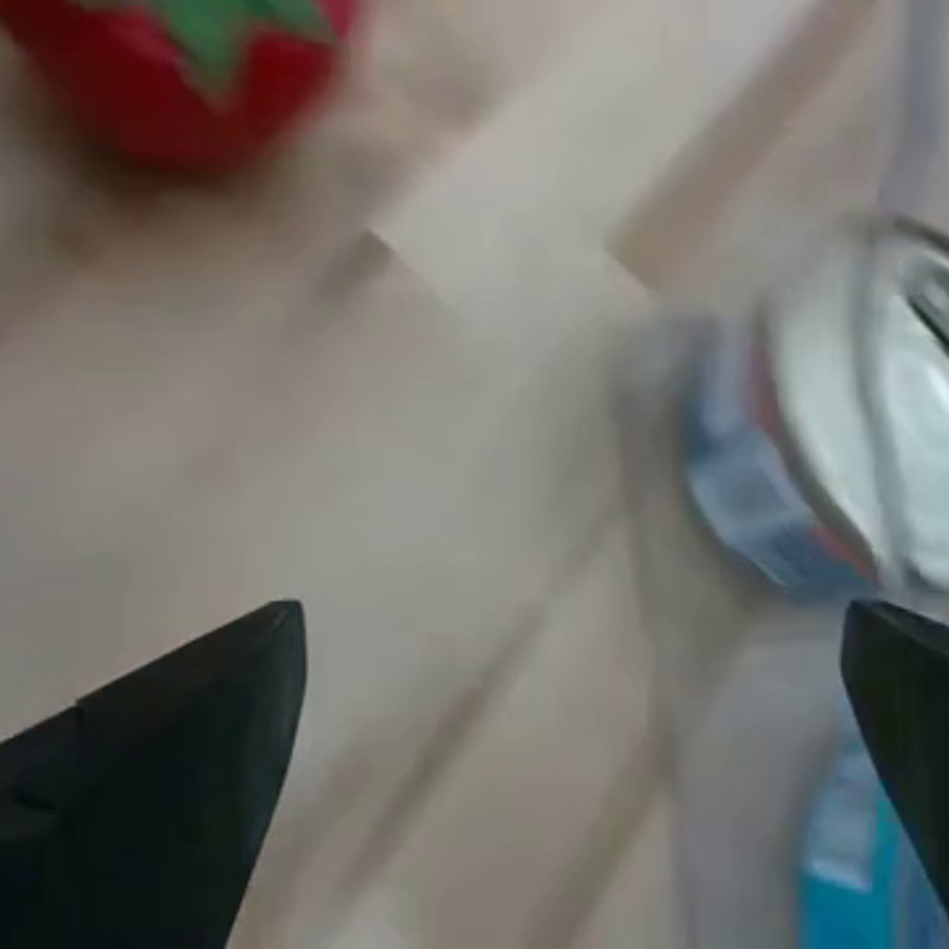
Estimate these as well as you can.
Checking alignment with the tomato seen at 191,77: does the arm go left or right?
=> Left for the tomato seen at 191,77.
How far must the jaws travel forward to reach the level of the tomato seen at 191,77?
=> Looks like 6.0 centimeters.
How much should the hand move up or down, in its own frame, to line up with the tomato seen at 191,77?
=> Looks like 7.1 centimeters up.
